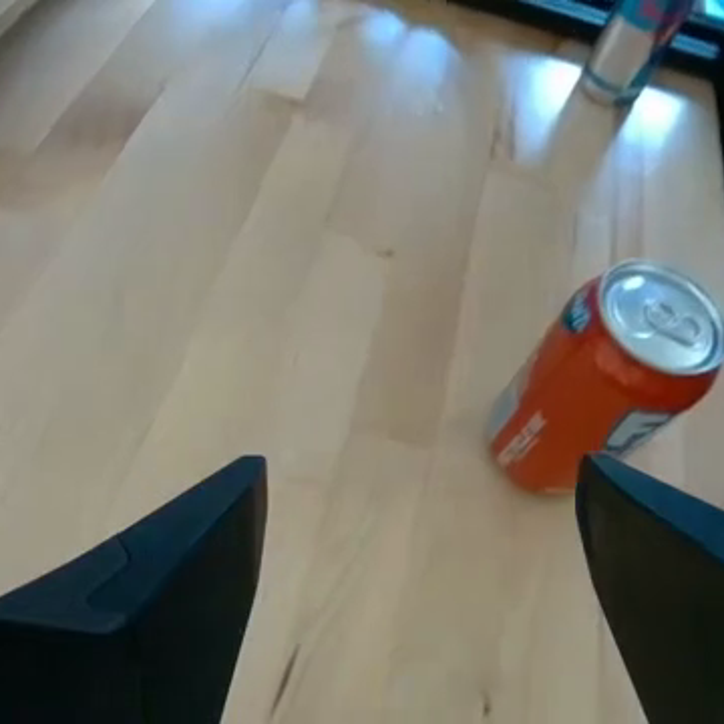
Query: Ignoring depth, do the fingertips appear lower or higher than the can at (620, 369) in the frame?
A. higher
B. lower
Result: B. lower
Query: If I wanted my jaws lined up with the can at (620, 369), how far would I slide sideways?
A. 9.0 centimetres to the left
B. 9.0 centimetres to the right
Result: B. 9.0 centimetres to the right
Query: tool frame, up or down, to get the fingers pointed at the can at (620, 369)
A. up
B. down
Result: B. down
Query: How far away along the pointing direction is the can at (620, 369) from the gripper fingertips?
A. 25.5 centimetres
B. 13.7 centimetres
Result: B. 13.7 centimetres
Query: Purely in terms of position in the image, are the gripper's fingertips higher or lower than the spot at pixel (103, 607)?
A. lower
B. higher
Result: B. higher
